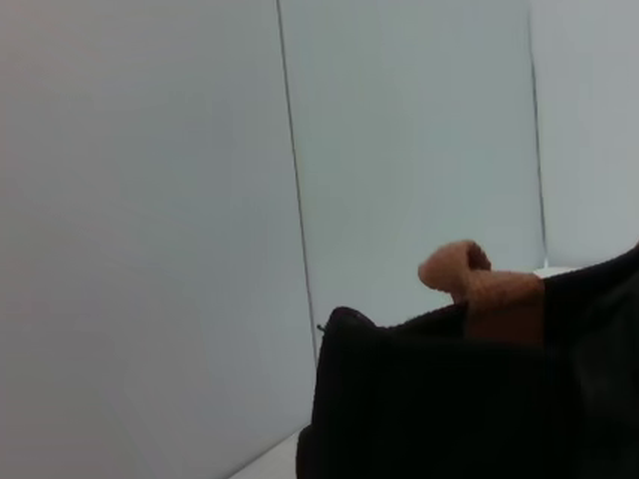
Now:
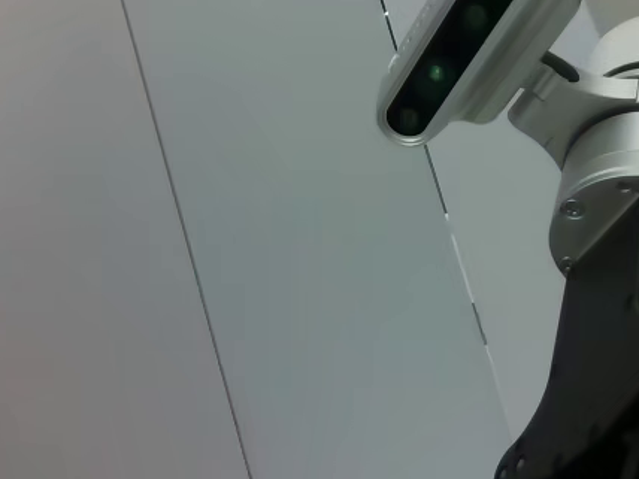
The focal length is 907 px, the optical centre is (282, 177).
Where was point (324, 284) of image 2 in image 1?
[396, 4]
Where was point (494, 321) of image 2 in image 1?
[552, 80]
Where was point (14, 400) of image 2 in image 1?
[82, 44]
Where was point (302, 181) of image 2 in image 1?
out of view
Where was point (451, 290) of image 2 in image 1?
[516, 40]
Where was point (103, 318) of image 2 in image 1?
out of view
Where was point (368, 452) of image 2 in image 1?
[405, 178]
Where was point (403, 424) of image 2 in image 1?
[443, 160]
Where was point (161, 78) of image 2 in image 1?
out of view
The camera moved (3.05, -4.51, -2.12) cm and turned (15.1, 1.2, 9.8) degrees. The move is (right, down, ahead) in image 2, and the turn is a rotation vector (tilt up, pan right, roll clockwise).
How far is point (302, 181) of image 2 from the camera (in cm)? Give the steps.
Match in image 1: out of view, so can't triangulate
Estimated depth ≈ 75.8 cm
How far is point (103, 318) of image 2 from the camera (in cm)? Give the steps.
Match in image 1: out of view, so can't triangulate
Estimated depth ≈ 56.0 cm
